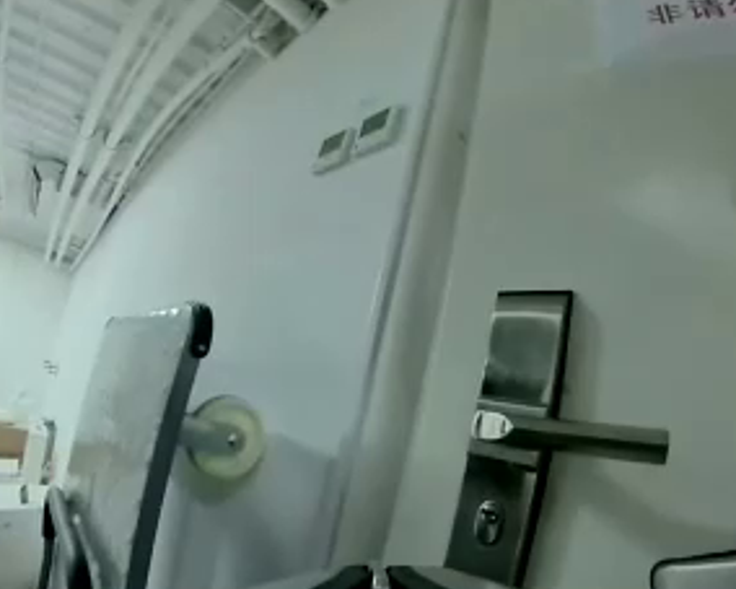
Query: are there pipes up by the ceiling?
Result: Yes, there are.
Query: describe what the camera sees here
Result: A tilted view of a pale door with a metal lever handle, next to a white wall with two small panels, a flat board on the left and exposed pipes along the ceiling.
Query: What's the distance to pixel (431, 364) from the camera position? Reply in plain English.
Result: I'd estimate 381 mm.
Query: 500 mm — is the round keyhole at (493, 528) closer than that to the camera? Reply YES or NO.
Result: YES
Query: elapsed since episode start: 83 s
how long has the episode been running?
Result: 83 s
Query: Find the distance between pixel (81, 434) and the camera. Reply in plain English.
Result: It's about 722 mm away.
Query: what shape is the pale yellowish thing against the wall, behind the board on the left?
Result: It's a round disc.
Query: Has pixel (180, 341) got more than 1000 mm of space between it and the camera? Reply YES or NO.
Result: NO
